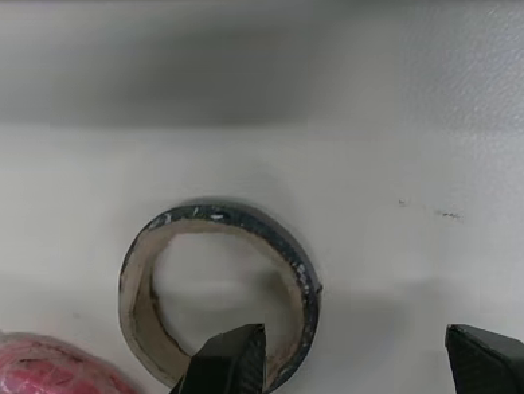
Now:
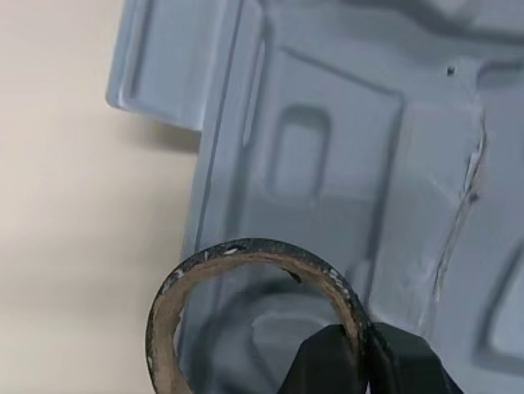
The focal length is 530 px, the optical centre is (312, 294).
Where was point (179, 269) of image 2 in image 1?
moved
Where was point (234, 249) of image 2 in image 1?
moved
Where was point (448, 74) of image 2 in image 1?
out of view
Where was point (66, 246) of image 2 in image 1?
out of view
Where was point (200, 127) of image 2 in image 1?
out of view
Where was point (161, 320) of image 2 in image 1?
moved
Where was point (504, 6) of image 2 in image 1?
out of view
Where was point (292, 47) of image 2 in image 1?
out of view
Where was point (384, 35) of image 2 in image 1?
out of view
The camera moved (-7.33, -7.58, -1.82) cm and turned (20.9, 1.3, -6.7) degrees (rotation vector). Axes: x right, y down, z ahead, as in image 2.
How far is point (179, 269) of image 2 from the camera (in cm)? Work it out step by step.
In image 1: it moved, so can't triangulate
Depth by eye ≈ 9.9 cm
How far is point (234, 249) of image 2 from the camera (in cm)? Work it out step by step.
In image 1: it moved, so can't triangulate
Depth by eye ≈ 9.8 cm
